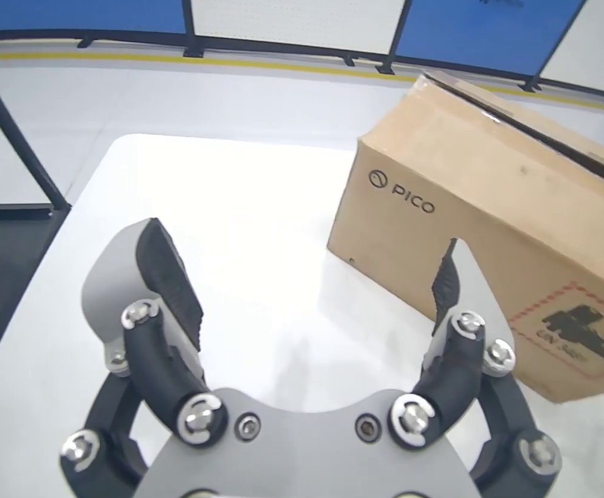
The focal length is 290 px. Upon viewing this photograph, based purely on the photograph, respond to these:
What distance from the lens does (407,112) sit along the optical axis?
250 mm

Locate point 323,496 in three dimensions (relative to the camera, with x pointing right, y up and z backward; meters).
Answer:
(0.003, -0.040, -0.047)

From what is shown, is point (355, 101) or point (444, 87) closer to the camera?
point (444, 87)

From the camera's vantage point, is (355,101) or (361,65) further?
(361,65)

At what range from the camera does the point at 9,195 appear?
1.075 meters

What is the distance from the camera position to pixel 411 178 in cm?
22.4

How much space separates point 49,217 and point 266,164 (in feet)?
1.627

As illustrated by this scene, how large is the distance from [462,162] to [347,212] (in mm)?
116

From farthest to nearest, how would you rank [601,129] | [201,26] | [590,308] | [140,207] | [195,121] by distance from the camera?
[601,129]
[201,26]
[195,121]
[140,207]
[590,308]

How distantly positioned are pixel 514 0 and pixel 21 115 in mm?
3242

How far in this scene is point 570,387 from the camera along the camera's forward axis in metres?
0.262

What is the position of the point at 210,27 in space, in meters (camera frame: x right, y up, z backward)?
(-0.633, 1.517, -1.824)

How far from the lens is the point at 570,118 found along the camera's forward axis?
214.5 centimetres

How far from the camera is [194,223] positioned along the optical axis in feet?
1.224

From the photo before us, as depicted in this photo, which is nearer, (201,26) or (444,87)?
(444,87)

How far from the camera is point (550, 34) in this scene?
2002mm

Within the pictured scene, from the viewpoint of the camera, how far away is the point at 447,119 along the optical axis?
0.815 feet

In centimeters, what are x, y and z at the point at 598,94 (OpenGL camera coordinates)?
(295.0, 152.0, -244.9)

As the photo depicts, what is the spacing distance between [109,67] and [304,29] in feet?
4.371

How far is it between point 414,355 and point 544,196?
193mm

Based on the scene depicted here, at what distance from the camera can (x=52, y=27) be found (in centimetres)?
164.2

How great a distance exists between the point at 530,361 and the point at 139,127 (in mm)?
1707

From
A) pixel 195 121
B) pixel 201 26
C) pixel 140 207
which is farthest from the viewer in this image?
pixel 201 26
